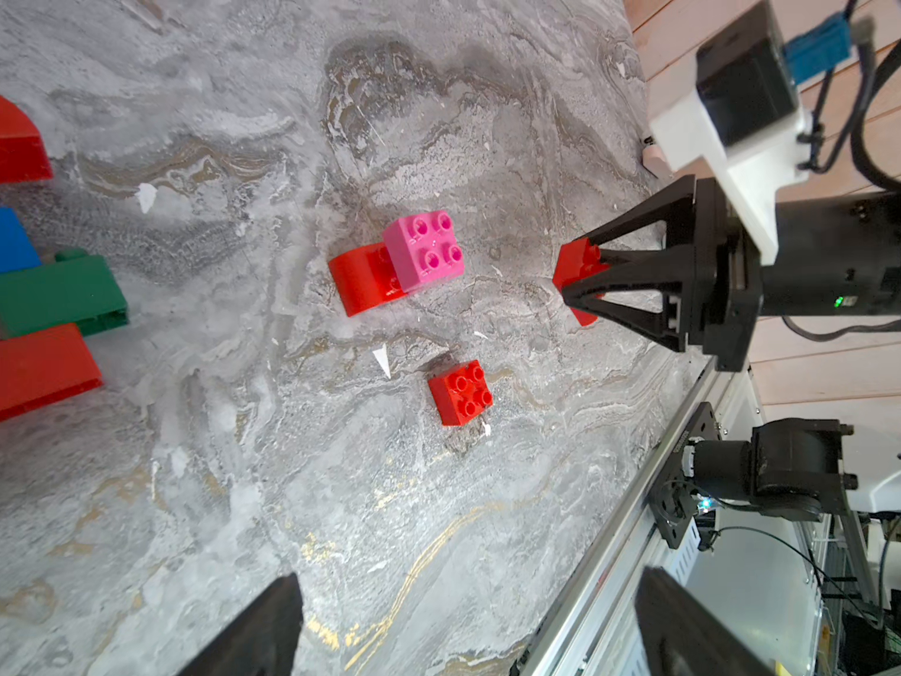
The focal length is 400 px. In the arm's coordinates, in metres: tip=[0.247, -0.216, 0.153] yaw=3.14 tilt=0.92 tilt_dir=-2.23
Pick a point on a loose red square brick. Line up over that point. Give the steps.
Loose red square brick: at (462, 391)
Where the gripper would land: (297, 519)
Gap right in the picture ≈ 0.090 m
Gap up in the picture ≈ 0.066 m
Picture right, in the arm's axes = (cos(yaw), sin(yaw)) = (cos(3.14), sin(3.14)) = (-1.000, 0.002)
Picture up, in the arm's axes = (-sin(yaw), cos(yaw)) = (-0.002, -1.000)
Move = gap right * picture right + gap up * picture up = 0.090 * (-1.000, 0.002) + 0.066 * (-0.002, -1.000) = (-0.090, -0.066) m
New position = tip + move = (0.247, -0.216) + (-0.090, -0.066) = (0.157, -0.282) m
Distance to move = sqrt((-0.090)^2 + (-0.066)^2) = 0.112 m
Lined up before moving (within 0.02 m)? 0.112 >= 0.02, so no
